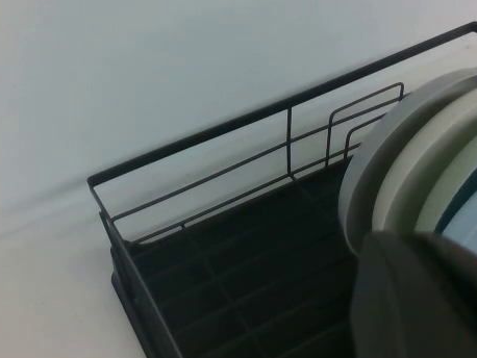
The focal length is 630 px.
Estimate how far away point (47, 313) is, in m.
0.57
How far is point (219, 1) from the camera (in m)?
0.56
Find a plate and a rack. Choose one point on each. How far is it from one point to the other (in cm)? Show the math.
Plate: pixel (387, 138), depth ~ 43.8 cm
Rack: pixel (244, 281), depth ~ 55.4 cm
Difference across the image ~ 15.4 cm
Depth difference = 55.4 - 43.8 = 11.6 cm
Straight-line distance = sqrt(difference across the image**2 + depth difference**2) = sqrt(15.4**2 + 11.6**2) = 19.3 cm
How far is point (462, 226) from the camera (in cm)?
40.1
